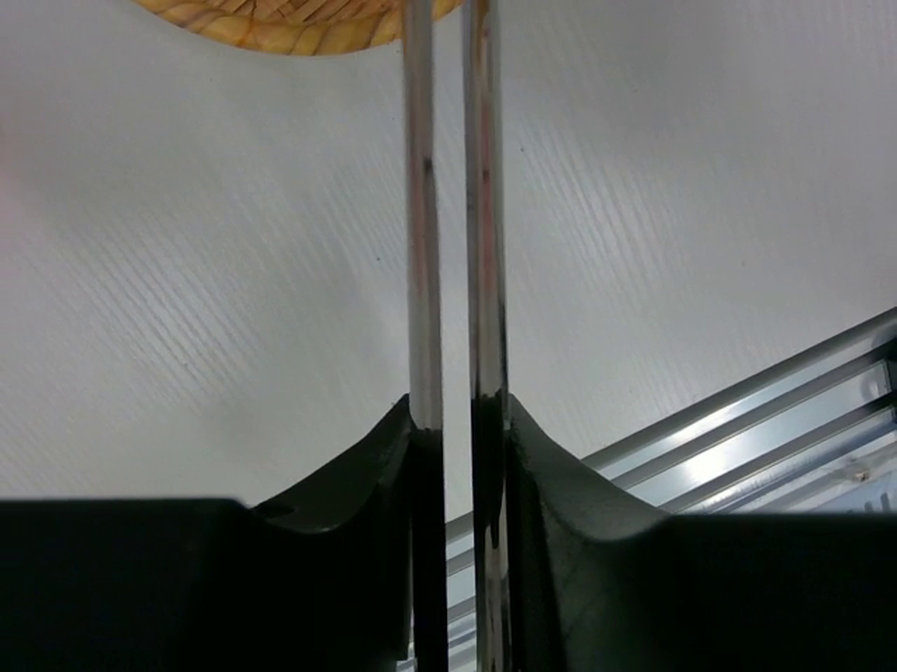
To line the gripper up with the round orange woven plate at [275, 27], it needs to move 5.7 cm left.
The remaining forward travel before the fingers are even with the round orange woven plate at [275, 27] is 9.7 cm.
